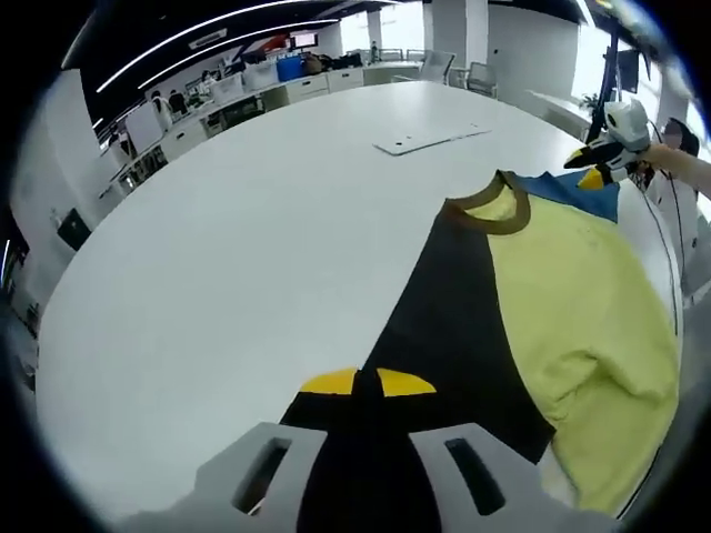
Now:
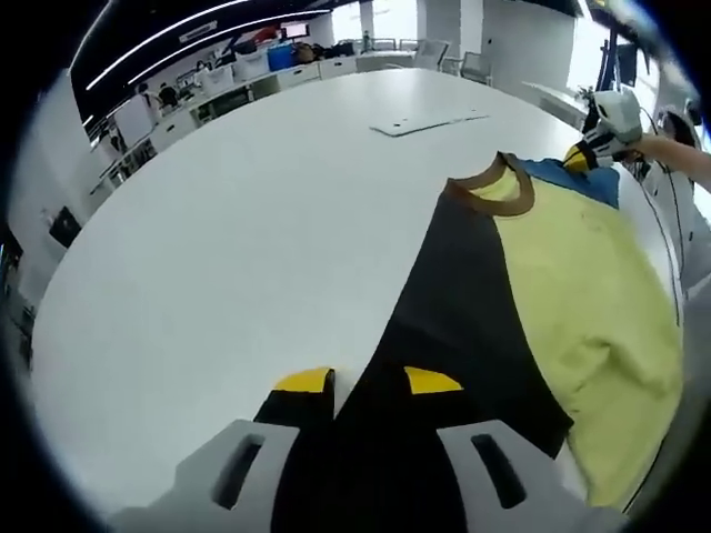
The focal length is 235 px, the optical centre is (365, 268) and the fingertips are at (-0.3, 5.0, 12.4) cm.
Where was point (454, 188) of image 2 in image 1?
[451, 208]
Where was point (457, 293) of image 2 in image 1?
[446, 308]
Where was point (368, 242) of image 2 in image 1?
[367, 260]
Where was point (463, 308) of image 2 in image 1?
[451, 321]
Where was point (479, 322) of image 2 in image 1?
[465, 334]
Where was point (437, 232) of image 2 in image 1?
[431, 251]
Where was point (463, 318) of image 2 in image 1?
[451, 330]
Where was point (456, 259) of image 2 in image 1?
[447, 276]
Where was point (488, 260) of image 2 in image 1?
[479, 277]
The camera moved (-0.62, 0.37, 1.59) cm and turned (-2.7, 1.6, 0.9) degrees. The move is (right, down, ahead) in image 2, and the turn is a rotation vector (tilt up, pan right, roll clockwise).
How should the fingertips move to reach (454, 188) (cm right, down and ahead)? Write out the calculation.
In image 1: (451, 208)
Lens distortion: too large to triangulate
Depth by eye ≈ 20.1 cm
Right of the camera ≈ 8.4 cm
Down from the camera ≈ -7.6 cm
From the fingertips = (right, down, depth) - fingertips = (8.4, -7.6, 20.1) - (-0.3, 5.0, 12.4) = (8.7, -12.6, 7.7) cm
Between the fingers? no
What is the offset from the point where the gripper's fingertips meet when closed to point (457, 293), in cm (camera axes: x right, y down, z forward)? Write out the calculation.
In image 1: (446, 308)
Lens distortion: small
Without the rotation = (446, 308) rotated by (2.7, -1.6, -0.9) degrees = (439, 295)
Shift in x = 439 - 457 = -18 px
Pixels from centre = 439 - 365 = 74 px
Depth = (focal length * move right - pixels from centre * move ahead) / shift = (235 * (-0.62) - 74 * 1.59) / (-18) = (-145.7 - 117.66) / (-18) = -263.36 / (-18) = 14.6 cm
Right of the camera ≈ 6.0 cm
Down from the camera ≈ 1.7 cm
From the fingertips = (right, down, depth) - fingertips = (6.0, 1.7, 14.6) - (-0.3, 5.0, 12.4) = (6.3, -3.3, 2.2) cm
Between the fingers? no
